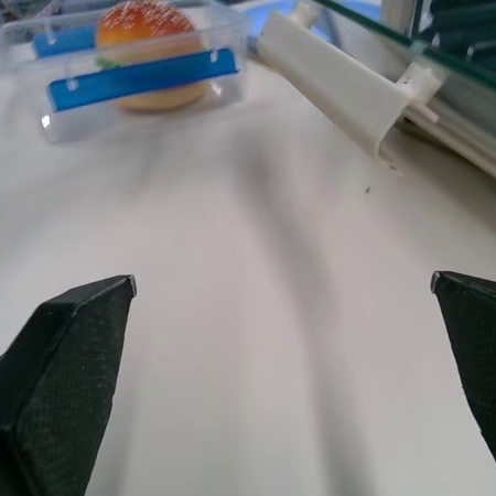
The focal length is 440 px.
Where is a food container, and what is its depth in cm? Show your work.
Position in the image: (131, 67)
Edge pixels: (18, 83), (245, 44)
Apparent span = sqrt((245 - 18)**2 + (83 - 44)**2) = 230 px
Real span ~ 17.8 cm
Depth = focal length * real span / apparent span = 440 * 17.8 / 230 = 34.1 cm
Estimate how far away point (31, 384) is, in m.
0.060
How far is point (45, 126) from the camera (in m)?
0.354
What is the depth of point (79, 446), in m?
0.071
